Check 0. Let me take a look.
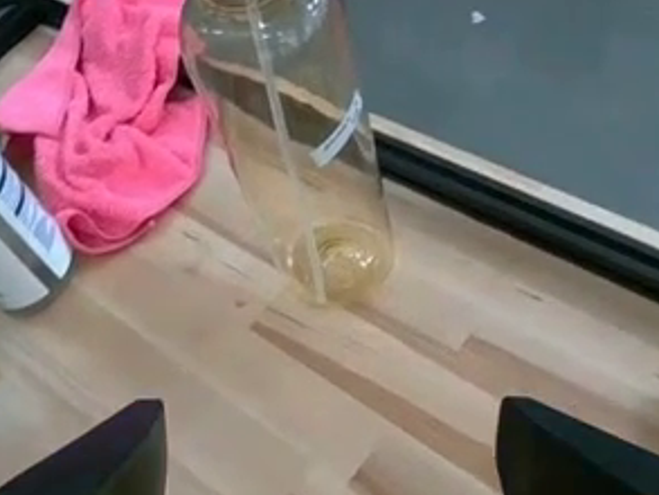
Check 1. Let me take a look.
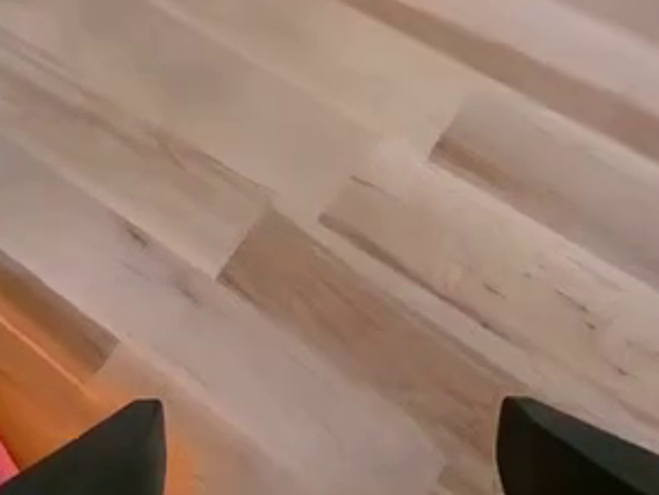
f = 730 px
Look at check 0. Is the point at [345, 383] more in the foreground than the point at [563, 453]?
No.
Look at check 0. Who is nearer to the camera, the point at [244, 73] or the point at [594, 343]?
The point at [244, 73], it seems.
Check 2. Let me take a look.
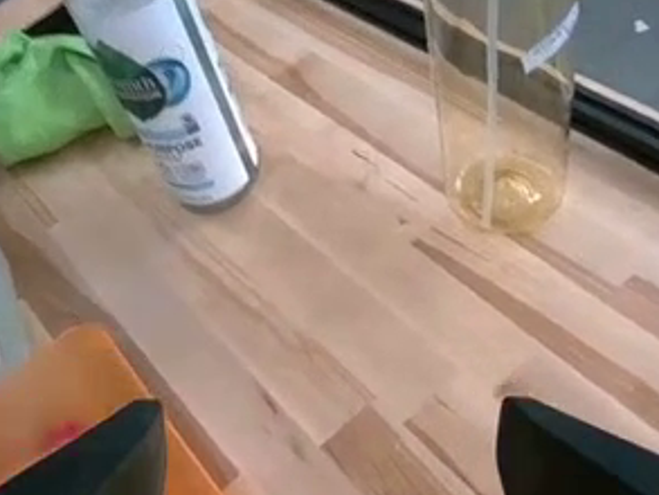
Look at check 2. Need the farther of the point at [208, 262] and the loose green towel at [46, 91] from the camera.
I think the loose green towel at [46, 91].
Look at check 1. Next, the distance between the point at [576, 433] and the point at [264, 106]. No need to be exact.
It comes to 0.26m.
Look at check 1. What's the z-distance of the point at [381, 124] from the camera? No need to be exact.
Close to 0.32m.
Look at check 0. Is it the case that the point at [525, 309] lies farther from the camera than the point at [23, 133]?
No.
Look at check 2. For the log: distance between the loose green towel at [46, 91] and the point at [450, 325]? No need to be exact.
About 0.39m.
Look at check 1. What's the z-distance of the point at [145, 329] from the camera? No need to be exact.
The camera is 0.31m from the point at [145, 329].
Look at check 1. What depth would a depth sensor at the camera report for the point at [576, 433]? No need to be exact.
Maybe 0.09m.
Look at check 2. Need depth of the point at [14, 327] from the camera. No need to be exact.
Approximately 0.49m.
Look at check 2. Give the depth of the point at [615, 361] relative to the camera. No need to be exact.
That's 0.42m.
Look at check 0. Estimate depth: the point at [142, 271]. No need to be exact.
Close to 0.51m.
